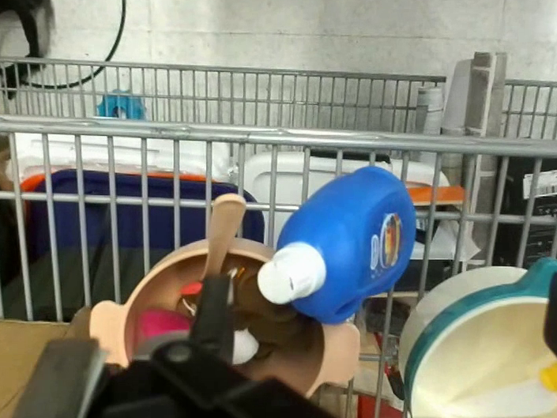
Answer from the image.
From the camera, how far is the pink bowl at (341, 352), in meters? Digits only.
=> 0.328
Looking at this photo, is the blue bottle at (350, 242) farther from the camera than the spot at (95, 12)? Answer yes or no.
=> no
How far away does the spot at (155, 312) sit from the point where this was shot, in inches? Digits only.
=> 13.6
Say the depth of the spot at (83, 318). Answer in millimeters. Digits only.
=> 347
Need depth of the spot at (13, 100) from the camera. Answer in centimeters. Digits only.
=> 106.9
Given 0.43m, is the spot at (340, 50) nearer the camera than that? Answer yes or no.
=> no
